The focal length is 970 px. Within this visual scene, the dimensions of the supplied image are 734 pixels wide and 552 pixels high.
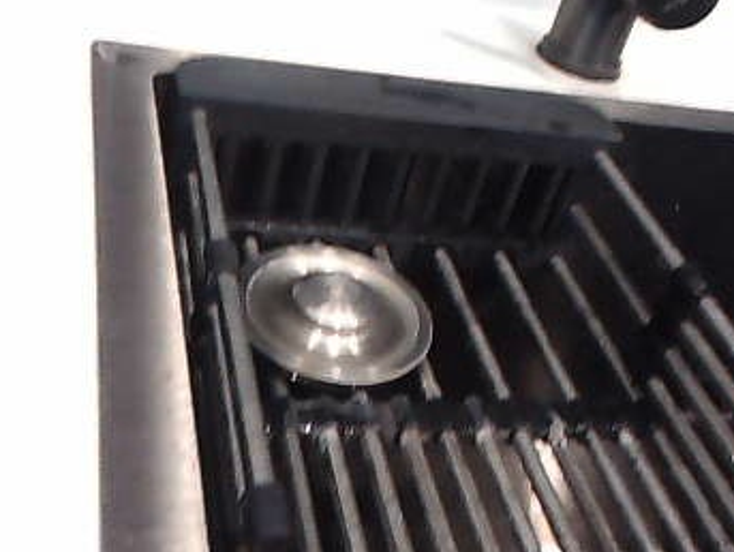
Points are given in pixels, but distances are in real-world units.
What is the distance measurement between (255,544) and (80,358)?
0.073 m

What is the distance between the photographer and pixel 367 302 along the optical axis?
0.406m

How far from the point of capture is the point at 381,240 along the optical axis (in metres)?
0.469

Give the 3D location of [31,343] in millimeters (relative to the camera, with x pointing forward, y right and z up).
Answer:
(270, -93, -19)

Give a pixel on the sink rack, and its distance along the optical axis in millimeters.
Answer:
(527,463), 376 millimeters

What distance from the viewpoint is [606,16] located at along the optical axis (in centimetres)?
50.2

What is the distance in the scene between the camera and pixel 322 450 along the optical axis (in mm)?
358

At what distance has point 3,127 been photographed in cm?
35.6

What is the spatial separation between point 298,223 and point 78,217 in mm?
149

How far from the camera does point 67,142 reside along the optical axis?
1.171ft

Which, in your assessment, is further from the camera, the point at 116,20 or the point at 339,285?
the point at 116,20

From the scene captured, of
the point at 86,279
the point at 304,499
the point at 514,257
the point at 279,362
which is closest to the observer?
the point at 86,279

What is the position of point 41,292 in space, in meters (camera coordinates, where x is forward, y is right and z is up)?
(0.288, -0.096, -0.005)

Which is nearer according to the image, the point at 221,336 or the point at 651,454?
the point at 221,336

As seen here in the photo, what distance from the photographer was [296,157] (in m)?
0.432

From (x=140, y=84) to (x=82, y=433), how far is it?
0.192m

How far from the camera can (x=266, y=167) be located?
0.432 m

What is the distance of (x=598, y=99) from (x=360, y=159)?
5.45 inches
